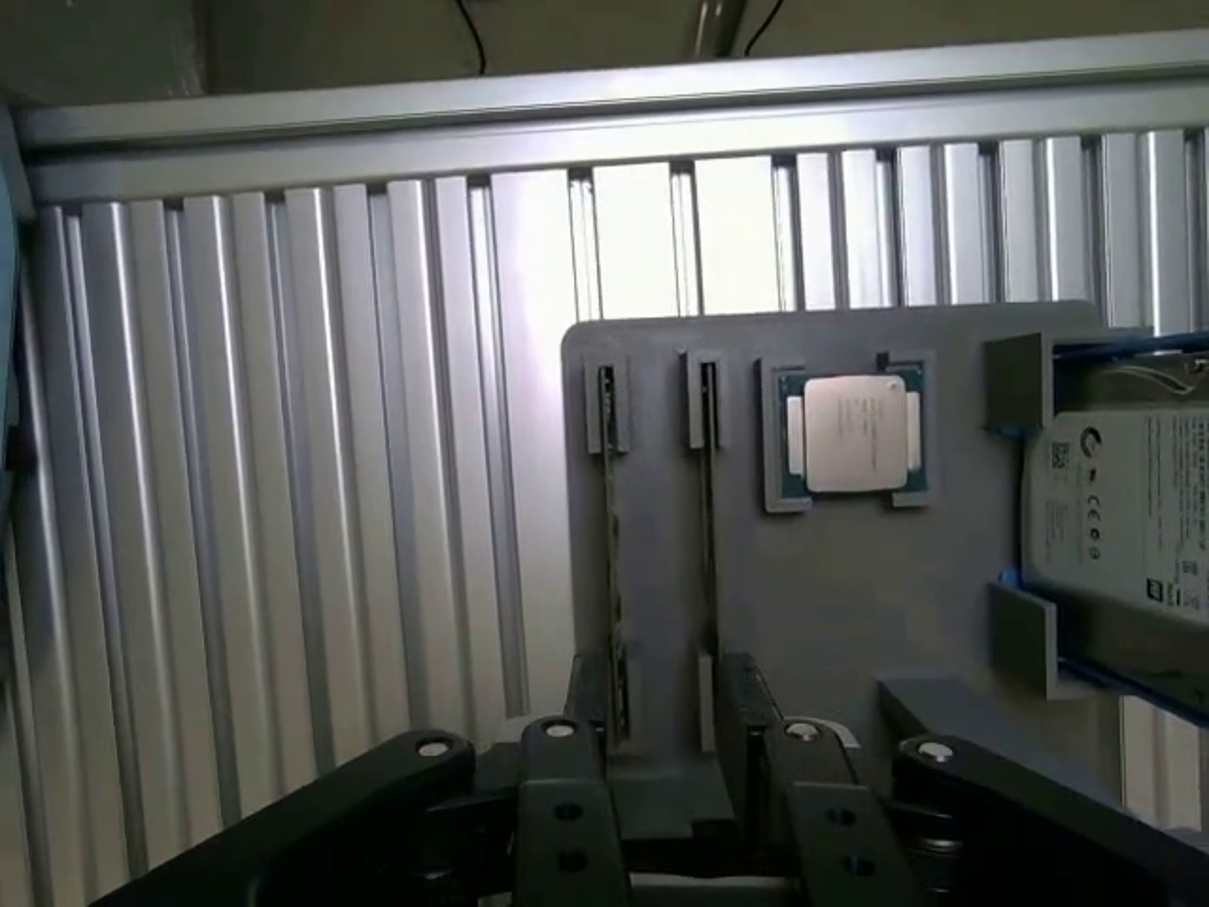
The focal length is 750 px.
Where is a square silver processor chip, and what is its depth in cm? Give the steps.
Pixel: (858, 435)
Endpoints: (855, 377), (859, 492)
Apparent size = sqrt((859 - 855)^2 + (492 - 377)^2) = 115 px
Actual size ≈ 4.2 cm
Depth = focal length * actual size / apparent size = 750 * 4.2 / 115 = 27.4 cm
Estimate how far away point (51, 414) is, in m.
0.29
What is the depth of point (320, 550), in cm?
29.5
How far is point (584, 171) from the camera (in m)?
0.29
